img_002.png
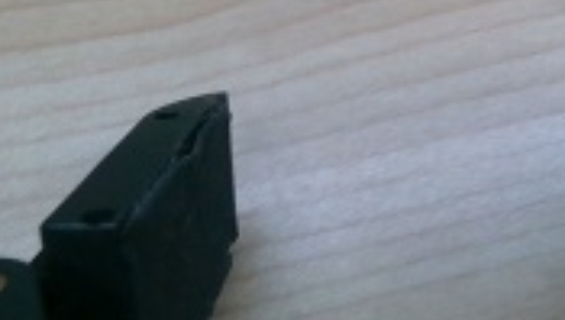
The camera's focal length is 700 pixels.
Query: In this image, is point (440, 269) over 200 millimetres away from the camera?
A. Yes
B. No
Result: B. No
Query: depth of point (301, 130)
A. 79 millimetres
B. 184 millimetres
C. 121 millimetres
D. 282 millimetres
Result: C. 121 millimetres
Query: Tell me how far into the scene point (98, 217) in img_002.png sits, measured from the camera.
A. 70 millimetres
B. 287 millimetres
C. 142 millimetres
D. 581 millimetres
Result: A. 70 millimetres
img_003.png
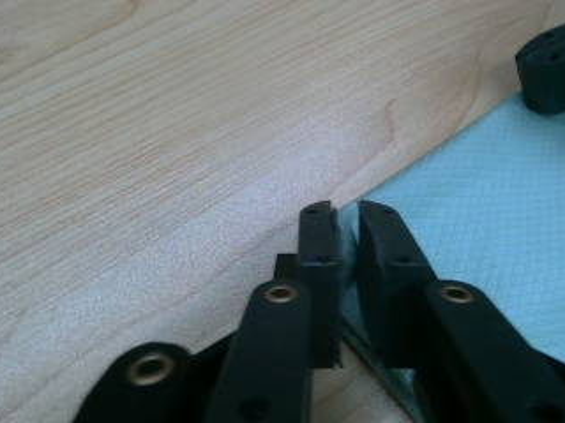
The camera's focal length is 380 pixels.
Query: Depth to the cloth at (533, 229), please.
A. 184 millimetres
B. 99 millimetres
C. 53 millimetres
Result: B. 99 millimetres
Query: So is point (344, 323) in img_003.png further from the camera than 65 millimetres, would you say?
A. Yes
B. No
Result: A. Yes
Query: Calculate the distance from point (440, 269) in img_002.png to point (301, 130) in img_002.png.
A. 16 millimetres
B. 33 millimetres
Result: B. 33 millimetres
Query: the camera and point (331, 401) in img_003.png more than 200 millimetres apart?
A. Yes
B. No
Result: B. No
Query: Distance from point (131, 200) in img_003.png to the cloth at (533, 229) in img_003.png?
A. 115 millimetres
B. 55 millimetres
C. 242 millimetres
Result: A. 115 millimetres
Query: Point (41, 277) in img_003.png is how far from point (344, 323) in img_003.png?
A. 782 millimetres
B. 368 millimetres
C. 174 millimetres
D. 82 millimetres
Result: D. 82 millimetres
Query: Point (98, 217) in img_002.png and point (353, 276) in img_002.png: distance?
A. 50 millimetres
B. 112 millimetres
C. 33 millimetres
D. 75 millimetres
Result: A. 50 millimetres
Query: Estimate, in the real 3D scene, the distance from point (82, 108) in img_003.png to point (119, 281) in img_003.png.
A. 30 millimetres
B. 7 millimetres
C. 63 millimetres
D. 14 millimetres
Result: C. 63 millimetres
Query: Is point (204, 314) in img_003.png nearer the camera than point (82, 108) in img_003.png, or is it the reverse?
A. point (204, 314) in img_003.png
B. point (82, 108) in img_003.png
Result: A. point (204, 314) in img_003.png
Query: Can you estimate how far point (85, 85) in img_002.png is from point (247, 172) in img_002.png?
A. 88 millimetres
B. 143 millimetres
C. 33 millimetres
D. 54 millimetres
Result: C. 33 millimetres
